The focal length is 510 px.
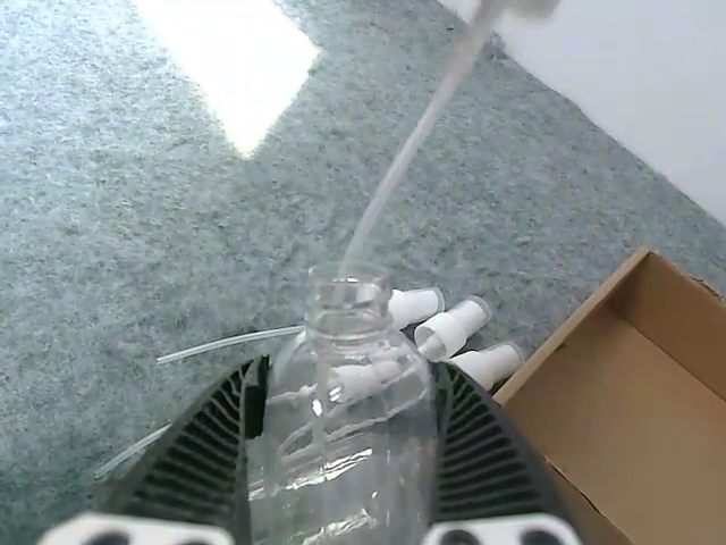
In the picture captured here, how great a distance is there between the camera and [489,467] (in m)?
0.090

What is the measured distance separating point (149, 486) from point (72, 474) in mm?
159

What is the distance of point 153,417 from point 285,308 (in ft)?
0.258

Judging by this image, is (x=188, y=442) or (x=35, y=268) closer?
(x=188, y=442)

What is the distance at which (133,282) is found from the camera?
0.851 ft

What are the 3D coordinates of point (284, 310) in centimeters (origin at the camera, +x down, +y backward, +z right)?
(1.9, -26.4, -4.6)

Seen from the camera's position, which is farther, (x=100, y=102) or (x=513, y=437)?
(x=100, y=102)

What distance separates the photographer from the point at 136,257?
0.267 m

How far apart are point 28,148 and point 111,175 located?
0.164 feet

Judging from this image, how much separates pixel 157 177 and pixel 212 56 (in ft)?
0.422

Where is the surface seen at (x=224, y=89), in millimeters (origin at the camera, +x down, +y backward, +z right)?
(-128, -357, -103)

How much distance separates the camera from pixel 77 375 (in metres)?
0.230

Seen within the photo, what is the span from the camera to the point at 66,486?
20.4 centimetres

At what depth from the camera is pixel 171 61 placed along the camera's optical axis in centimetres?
36.2

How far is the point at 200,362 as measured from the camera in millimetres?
242

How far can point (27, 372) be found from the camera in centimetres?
22.7
